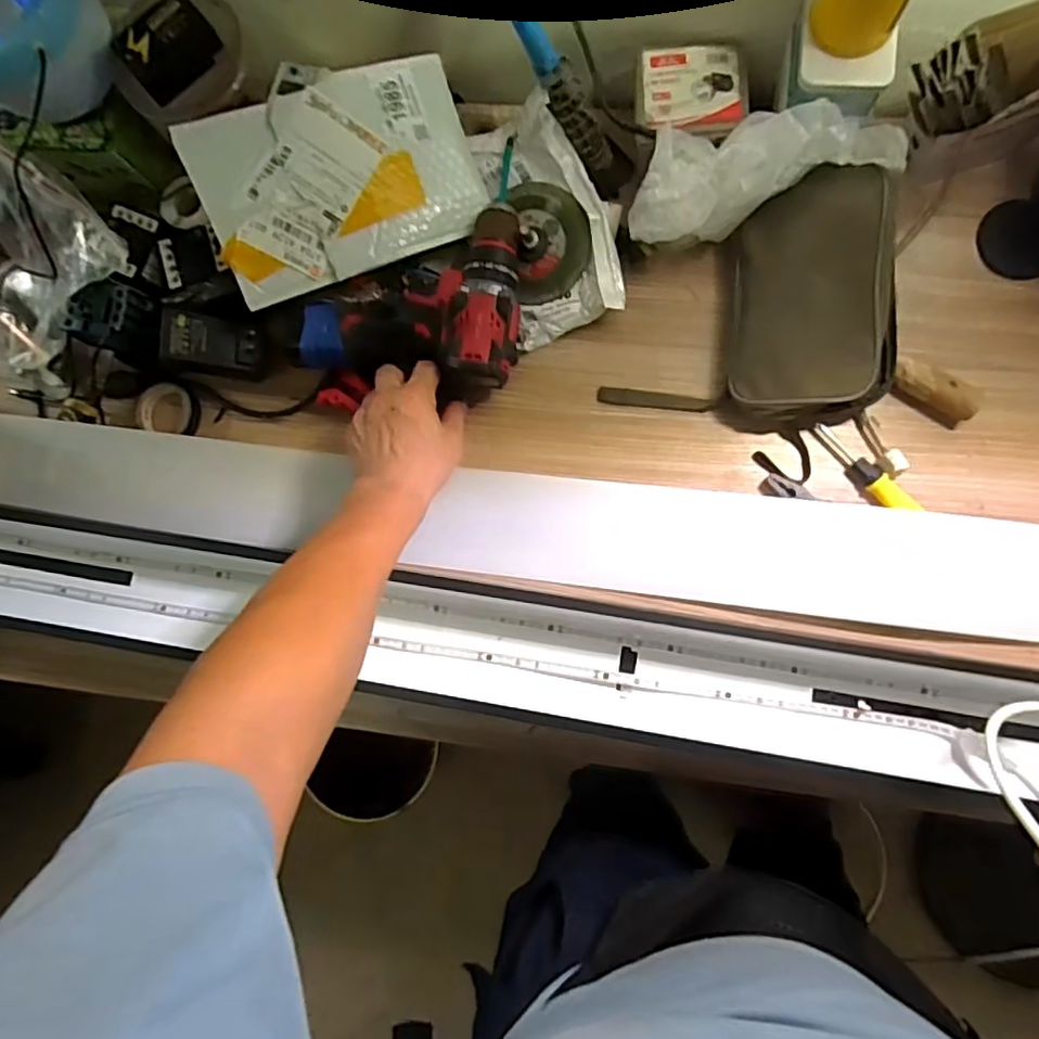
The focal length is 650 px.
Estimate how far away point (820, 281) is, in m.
0.51
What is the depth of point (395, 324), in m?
0.53
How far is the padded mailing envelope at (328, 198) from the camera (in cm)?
53.8
